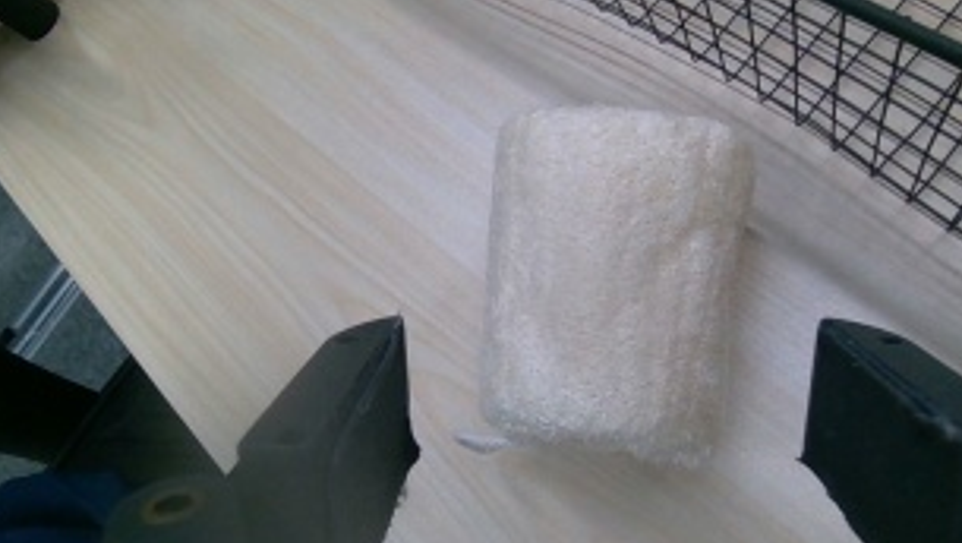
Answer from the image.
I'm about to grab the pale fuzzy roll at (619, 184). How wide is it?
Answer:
I'd put it at 5.5 centimeters.
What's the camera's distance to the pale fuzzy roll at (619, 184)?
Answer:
The depth is 14.8 centimeters.
